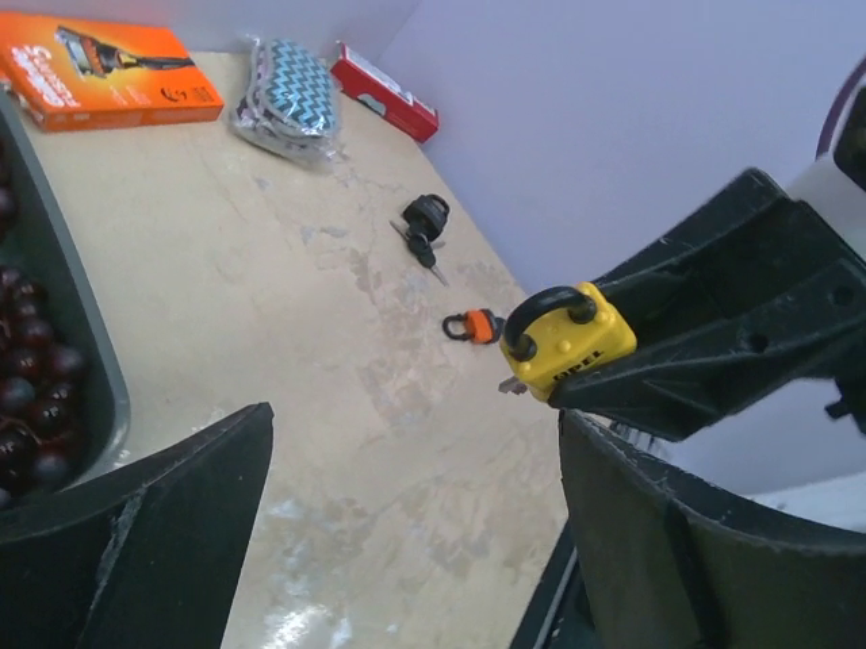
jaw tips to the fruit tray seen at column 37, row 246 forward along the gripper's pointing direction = 19.2 centimetres
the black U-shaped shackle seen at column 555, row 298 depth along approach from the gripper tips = 5.9 centimetres
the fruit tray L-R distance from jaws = left by 25.8 centimetres
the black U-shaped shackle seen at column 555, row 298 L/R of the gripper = right
